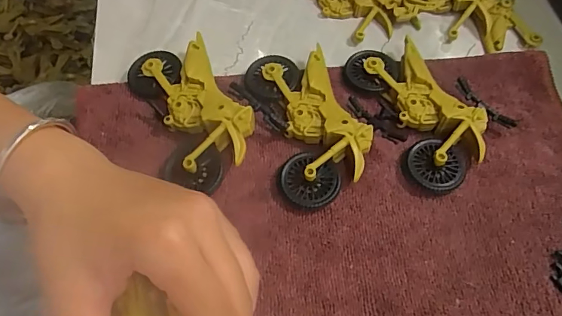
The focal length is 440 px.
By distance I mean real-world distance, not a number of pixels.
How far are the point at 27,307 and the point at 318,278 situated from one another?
0.208 meters

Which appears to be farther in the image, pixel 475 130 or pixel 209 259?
pixel 475 130

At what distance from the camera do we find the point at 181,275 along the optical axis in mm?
170

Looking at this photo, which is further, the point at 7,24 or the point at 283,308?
the point at 7,24

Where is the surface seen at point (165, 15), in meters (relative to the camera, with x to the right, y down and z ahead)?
(-0.092, -0.113, 0.352)

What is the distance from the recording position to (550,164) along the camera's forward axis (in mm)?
291

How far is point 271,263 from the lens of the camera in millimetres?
254

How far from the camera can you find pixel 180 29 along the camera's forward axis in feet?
1.136

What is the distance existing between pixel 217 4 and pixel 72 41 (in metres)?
0.514

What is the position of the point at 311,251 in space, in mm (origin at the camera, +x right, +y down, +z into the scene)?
(18, 54, 259)

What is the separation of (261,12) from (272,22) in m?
0.013

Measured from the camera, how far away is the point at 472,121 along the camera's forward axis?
0.927 feet

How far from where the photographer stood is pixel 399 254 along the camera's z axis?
0.259m

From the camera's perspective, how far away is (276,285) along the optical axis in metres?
0.248

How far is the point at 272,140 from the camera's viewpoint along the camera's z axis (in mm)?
293

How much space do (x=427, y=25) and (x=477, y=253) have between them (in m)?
0.192

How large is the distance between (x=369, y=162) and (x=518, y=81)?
0.135 m

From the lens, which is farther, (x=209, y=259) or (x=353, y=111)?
(x=353, y=111)

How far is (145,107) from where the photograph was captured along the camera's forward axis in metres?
0.300

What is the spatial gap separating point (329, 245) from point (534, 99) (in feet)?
0.617

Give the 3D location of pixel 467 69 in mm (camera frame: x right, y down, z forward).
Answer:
(140, -66, 331)

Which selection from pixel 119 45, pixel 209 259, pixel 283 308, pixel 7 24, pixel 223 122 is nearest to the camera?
pixel 209 259

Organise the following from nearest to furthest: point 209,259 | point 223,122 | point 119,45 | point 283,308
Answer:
1. point 209,259
2. point 283,308
3. point 223,122
4. point 119,45
